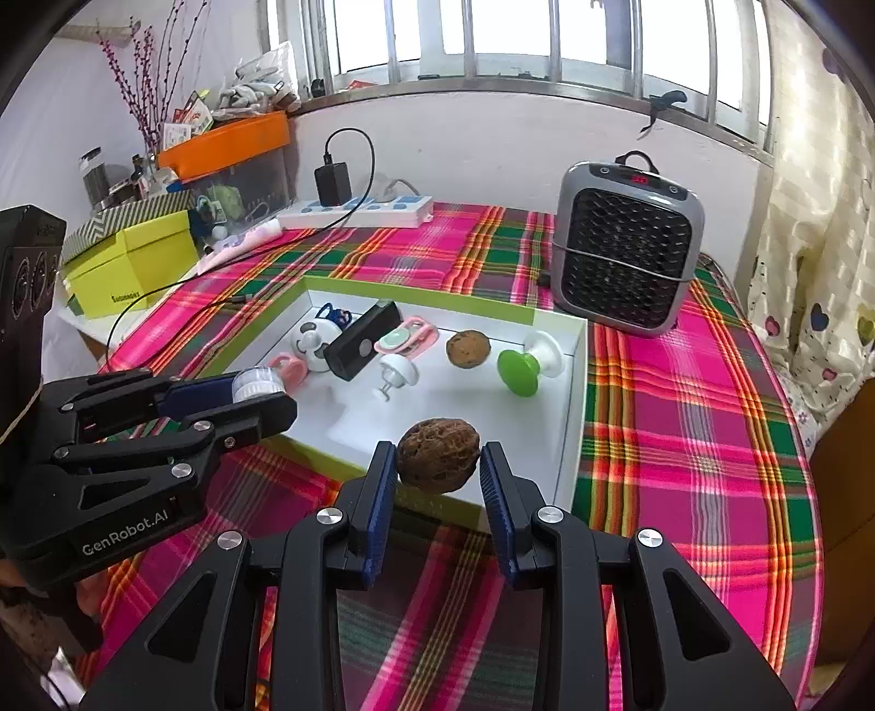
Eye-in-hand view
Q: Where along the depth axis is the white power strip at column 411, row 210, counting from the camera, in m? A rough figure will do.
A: 0.41 m.
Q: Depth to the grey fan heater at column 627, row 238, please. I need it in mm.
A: 198 mm.
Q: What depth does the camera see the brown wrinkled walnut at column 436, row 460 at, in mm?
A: 107 mm.
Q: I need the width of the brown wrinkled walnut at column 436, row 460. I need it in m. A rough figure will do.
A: 0.03 m.
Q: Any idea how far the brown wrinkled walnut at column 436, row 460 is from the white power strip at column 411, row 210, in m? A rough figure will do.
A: 0.39 m.
